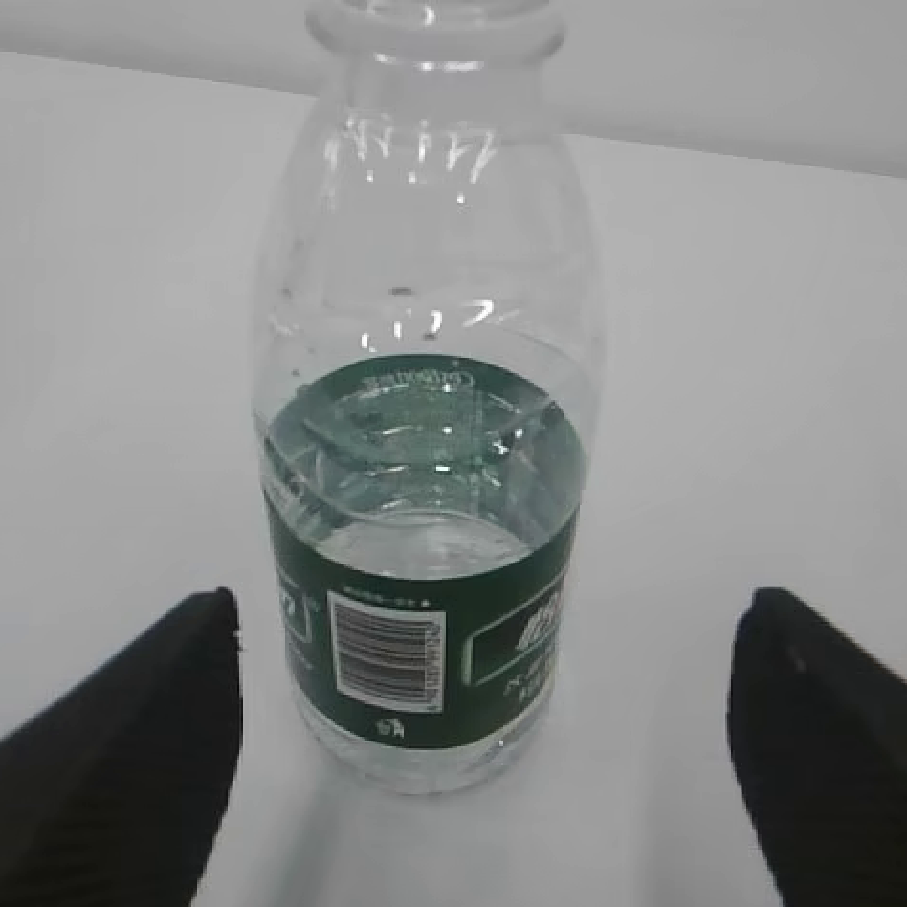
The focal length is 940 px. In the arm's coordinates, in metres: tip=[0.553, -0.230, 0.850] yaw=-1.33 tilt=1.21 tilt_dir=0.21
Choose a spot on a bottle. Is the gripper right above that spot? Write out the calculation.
Bottle: at (431, 310)
Going straight down, the gripper lands at: (441, 887)
Gap right in the picture ≈ -0.006 m
Gap up in the picture ≈ 0.200 m
Picture right, in the arm's axes = (cos(yaw), sin(yaw)) = (cos(-1.33), sin(-1.33)) = (0.238, -0.971)
Picture up, in the arm's axes = (-sin(yaw), cos(yaw)) = (0.971, 0.238)
Move = gap right × picture right + gap up × picture up = -0.006 × (0.238, -0.971) + 0.200 × (0.971, 0.238) = (0.193, 0.053) m
New position = tip + move = (0.553, -0.230) + (0.193, 0.053) = (0.746, -0.177) m
Distance to move = √(0.193² + 0.053²) = 0.200 m
Lined up (within 0.02 m)? 0.200 ≥ 0.02, so no
